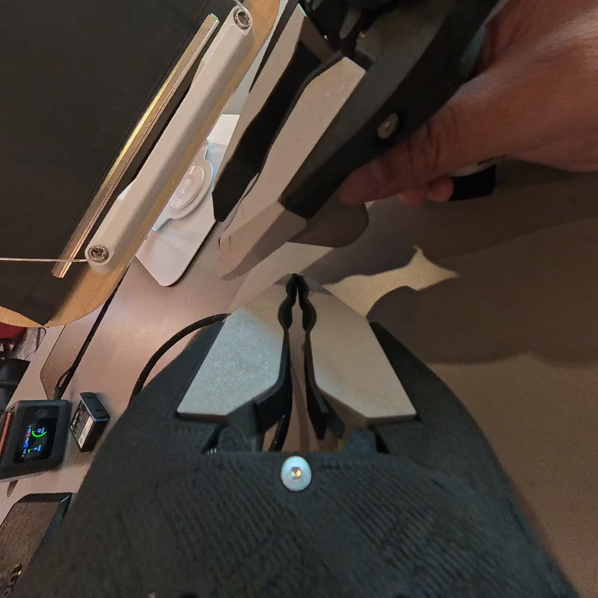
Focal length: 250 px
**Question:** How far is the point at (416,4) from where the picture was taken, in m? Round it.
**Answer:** ~0.05 m

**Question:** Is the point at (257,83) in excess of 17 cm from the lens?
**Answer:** no

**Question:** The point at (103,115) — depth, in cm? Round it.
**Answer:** ~17 cm

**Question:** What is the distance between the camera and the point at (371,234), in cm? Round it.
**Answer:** ~17 cm

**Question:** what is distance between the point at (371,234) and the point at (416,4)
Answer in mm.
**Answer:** ~124 mm

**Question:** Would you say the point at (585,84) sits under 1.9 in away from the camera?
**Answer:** no

